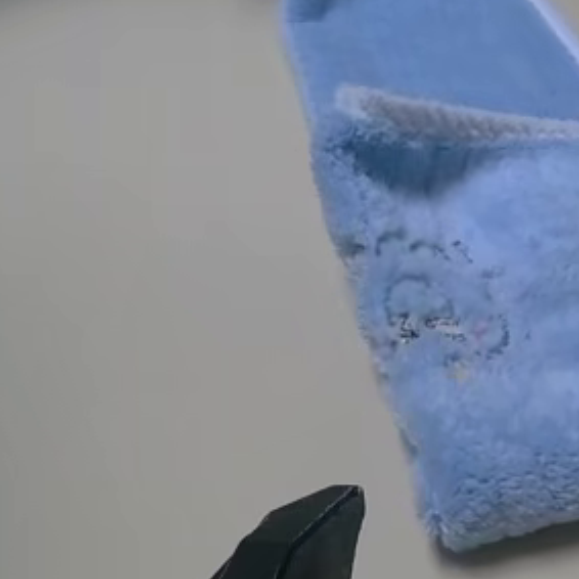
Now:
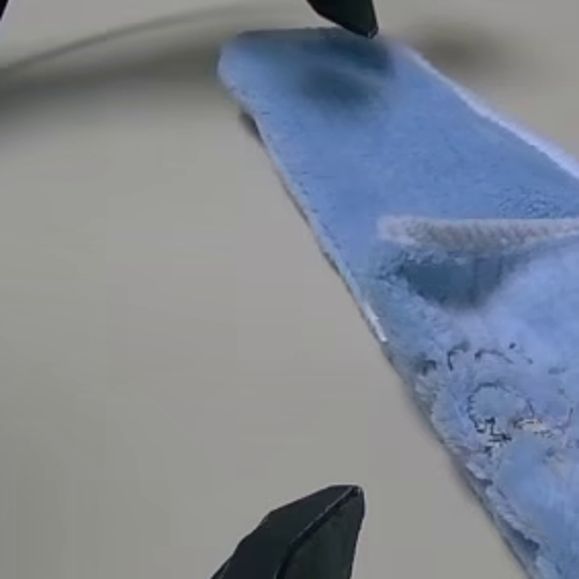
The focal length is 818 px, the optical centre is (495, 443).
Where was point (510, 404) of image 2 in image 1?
[428, 300]
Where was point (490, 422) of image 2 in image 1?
[403, 316]
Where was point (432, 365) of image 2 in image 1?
[361, 249]
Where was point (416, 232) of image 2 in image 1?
[368, 105]
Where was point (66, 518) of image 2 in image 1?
out of view
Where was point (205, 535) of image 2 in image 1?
[107, 390]
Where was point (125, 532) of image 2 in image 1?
[29, 376]
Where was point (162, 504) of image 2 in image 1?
[73, 353]
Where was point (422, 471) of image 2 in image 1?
[341, 361]
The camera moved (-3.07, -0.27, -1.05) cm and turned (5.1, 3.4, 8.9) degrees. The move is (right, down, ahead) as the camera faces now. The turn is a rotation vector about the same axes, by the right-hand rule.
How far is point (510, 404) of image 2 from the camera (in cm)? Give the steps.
Match in image 1: (428, 300)
Lens distortion: small
Without the rotation = (428, 300) rotated by (-5.1, -3.4, -8.9) degrees = (364, 389)
Parallax in x = 364 - 510 = -146 px
Pixels from centre = 364 - 495 = -131 px
Depth = (focal length * move right - pixels from centre * move ahead) / parallax = (818 * (-3.07) - (-131) * (-1.05)) / (-146) = (-2511.26 - 137.55) / (-146) = -2648.81 / (-146) = 18.1 cm
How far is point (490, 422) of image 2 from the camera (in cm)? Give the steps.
Match in image 1: (403, 316)
Lens distortion: small
Without the rotation = (403, 316) rotated by (-5.1, -3.4, -8.9) degrees = (342, 408)
Parallax in x = 342 - 490 = -148 px
Pixels from centre = 342 - 495 = -153 px
Depth = (focal length * move right - pixels from centre * move ahead) / parallax = (818 * (-3.07) - (-153) * (-1.05)) / (-148) = (-2511.26 - 160.65) / (-148) = -2671.91 / (-148) = 18.1 cm
